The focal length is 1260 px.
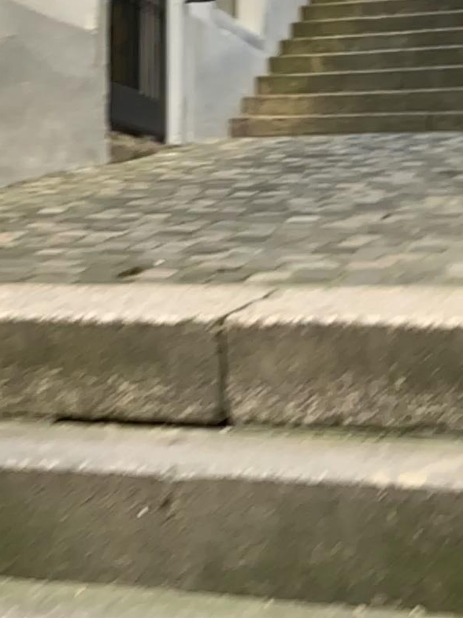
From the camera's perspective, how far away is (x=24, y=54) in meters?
4.92

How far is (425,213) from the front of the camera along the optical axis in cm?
305

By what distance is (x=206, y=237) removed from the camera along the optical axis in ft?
9.41

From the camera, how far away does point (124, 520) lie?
5.53 ft

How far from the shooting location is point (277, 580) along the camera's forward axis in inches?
64.3

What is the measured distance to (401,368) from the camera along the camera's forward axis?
1820 millimetres

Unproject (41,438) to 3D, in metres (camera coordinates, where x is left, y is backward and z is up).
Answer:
(0.27, -1.80, -0.18)

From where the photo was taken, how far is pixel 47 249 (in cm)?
289

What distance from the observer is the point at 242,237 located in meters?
2.84

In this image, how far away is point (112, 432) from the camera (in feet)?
6.01
